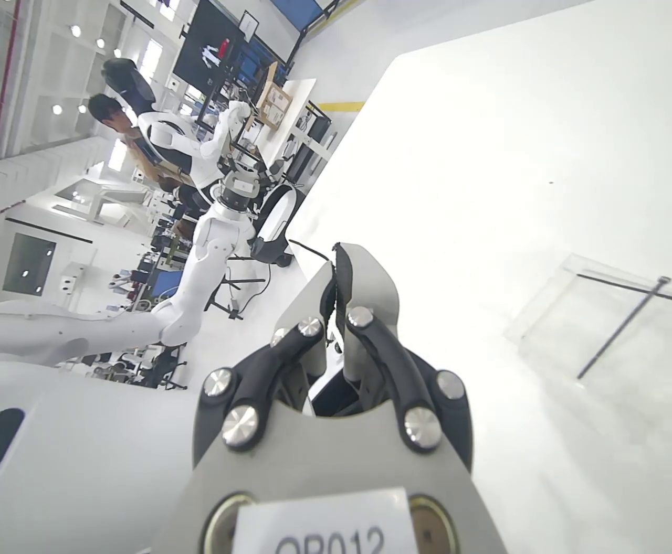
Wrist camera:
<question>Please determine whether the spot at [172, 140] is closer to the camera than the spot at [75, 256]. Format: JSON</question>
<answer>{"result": true}</answer>
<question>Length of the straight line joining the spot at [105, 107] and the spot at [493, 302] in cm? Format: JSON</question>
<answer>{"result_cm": 261.8}</answer>
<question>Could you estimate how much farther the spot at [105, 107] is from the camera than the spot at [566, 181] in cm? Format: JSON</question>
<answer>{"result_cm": 141.9}</answer>
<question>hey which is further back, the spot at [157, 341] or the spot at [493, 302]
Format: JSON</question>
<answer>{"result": "spot at [157, 341]"}</answer>
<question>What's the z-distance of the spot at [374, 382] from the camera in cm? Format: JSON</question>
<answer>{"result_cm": 7.9}</answer>
